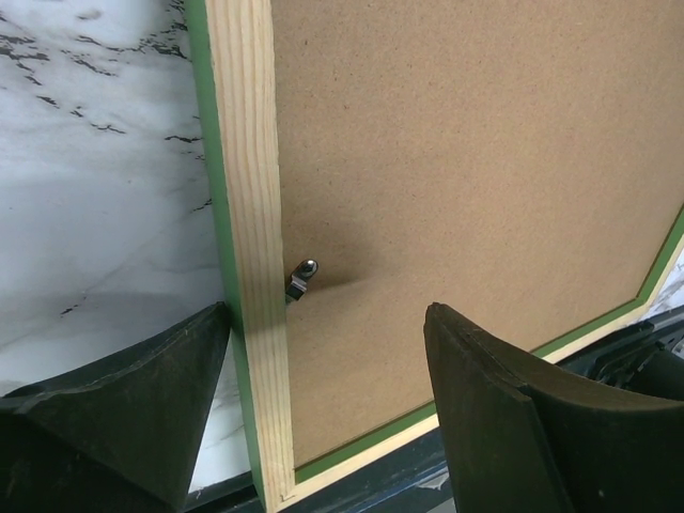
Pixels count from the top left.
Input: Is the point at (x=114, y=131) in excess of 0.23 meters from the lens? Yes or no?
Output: no
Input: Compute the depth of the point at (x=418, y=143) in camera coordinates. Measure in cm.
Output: 15.1 centimeters
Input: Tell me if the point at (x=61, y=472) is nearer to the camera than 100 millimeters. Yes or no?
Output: yes
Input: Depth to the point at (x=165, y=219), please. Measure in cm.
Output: 12.6 centimeters
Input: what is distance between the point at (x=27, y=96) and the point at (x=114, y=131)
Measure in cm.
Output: 1.9 centimeters
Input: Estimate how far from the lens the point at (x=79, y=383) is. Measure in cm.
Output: 8.0 centimeters
